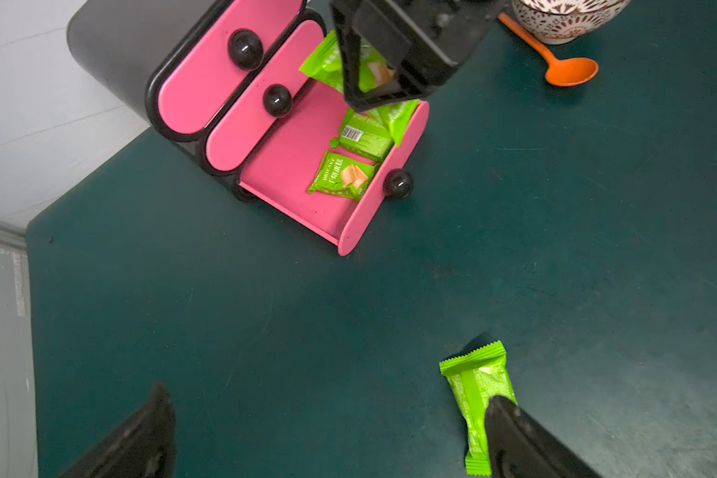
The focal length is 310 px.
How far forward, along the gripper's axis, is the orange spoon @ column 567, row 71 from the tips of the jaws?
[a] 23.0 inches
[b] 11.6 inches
b
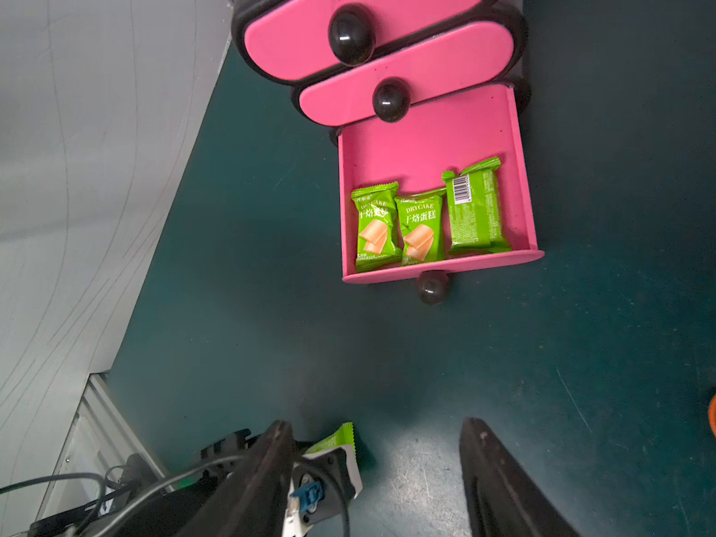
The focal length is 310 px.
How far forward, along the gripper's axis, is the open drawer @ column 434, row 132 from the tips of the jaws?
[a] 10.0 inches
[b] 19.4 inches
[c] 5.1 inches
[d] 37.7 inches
a
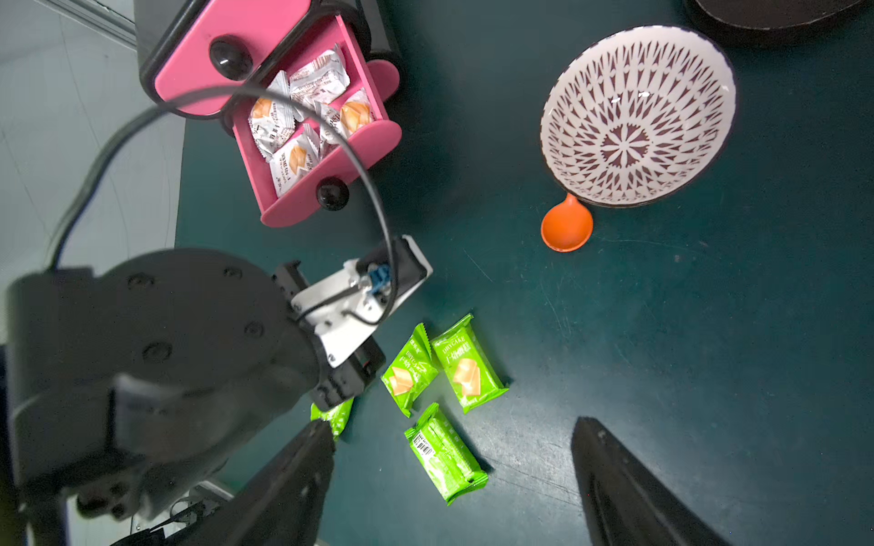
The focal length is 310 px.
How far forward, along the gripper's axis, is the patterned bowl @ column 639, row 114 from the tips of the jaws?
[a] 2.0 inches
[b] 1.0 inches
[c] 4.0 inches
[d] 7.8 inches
d
